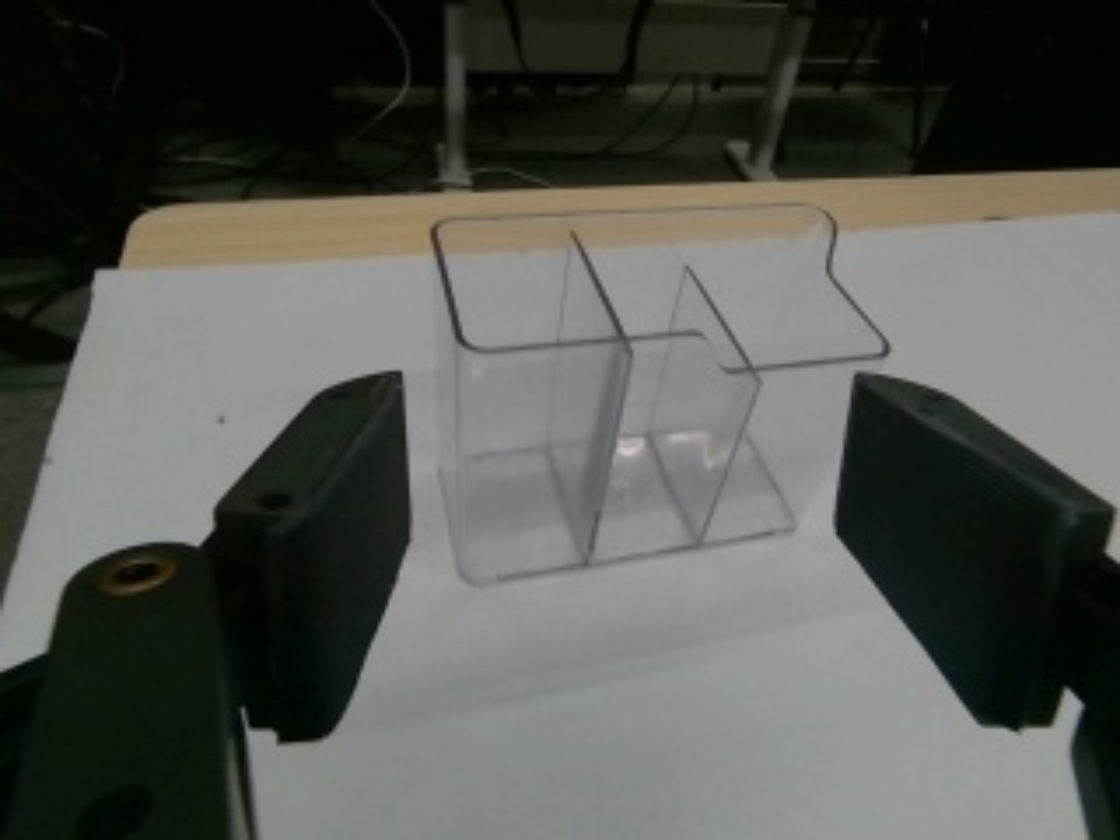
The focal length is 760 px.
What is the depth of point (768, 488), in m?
0.25
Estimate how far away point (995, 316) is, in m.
0.40
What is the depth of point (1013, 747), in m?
0.23
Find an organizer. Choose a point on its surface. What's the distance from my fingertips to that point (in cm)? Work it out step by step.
Where the fingertips would meet: at (645, 433), depth ≈ 11.2 cm
Organizer: at (663, 341), depth ≈ 19.1 cm
Ahead = object depth - fingertip depth = 19.1 - 11.2 = 7.9 cm
Right of the fingertips ≈ 1.1 cm
Down from the fingertips ≈ -2.2 cm
Straight-line distance = √(ahead² + right² + down²) = √(7.9² + 1.1² + (-2.2)²) = 8.3 cm
